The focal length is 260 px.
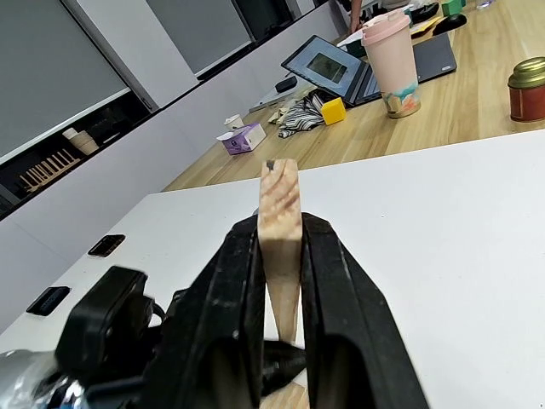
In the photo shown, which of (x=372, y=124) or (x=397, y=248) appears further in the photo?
(x=372, y=124)

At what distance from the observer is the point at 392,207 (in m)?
0.356

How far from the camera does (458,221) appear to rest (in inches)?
11.40

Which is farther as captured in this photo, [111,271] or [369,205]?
[369,205]

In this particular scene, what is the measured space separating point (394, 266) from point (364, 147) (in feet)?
1.060

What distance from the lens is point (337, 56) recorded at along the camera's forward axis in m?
0.883

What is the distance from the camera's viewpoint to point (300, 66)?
2.508 feet

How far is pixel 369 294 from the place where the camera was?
61mm

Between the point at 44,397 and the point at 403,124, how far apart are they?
629 mm

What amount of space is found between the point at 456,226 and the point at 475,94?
36.1cm

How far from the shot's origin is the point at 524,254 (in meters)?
0.232

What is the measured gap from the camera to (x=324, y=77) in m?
0.772

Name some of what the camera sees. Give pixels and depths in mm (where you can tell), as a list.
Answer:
- laptop (332, 69)
- crossbar (279, 204): 82 mm
- cup (392, 60): 480 mm

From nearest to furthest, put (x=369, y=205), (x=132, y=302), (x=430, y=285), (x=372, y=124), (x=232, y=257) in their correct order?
(x=232, y=257)
(x=132, y=302)
(x=430, y=285)
(x=369, y=205)
(x=372, y=124)

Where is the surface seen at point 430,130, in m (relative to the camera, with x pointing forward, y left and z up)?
(0.474, -0.279, 0.150)

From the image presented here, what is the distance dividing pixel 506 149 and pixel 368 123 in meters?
0.318

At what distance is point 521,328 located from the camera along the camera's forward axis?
19.4 cm

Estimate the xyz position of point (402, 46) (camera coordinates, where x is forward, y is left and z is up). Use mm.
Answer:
(479, -231, 308)
